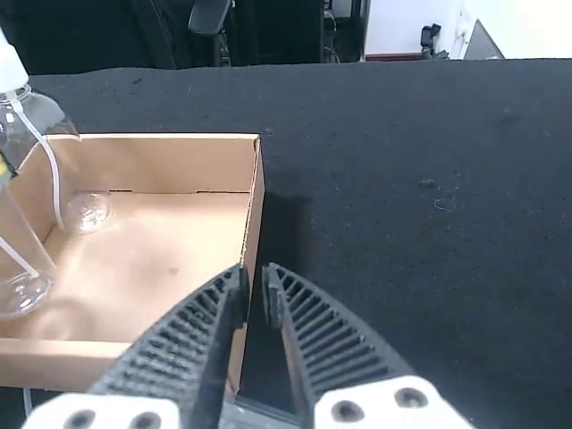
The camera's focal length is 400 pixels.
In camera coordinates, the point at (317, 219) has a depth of 26.8 cm.
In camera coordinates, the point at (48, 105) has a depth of 22.9 cm.
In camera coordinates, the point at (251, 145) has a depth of 25.2 cm.
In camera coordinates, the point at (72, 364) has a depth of 16.0 cm.
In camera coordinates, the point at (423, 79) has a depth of 36.2 cm.
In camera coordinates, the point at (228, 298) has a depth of 11.9 cm.
